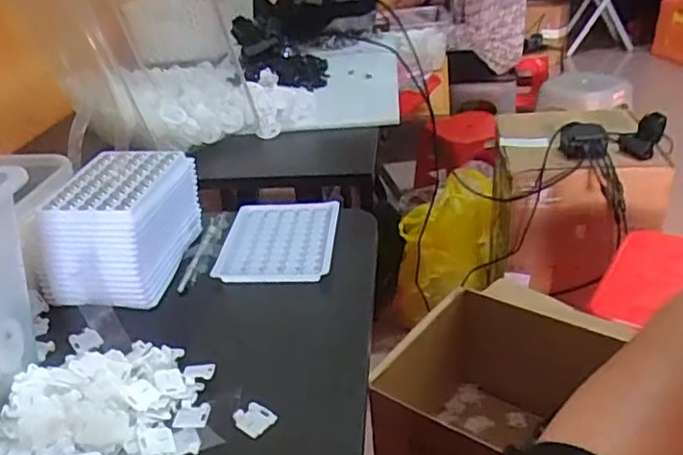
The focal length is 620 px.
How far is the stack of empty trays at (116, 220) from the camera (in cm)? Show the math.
Endpoints: (30, 227), (201, 227)
Actual size: about 14.7 cm
Size in pixels = 201 - 30 = 171 px
Distance = focal length * actual size / size in pixels = 620 * 14.7 / 171 = 53.3 cm
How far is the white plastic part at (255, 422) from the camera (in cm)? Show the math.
Endpoints: (241, 431), (266, 407)
Actual size: about 2.1 cm
Size in pixels = sqrt((266 - 241)^2 + (431 - 407)^2) = 35 px
Distance = focal length * actual size / size in pixels = 620 * 2.1 / 35 = 37.2 cm
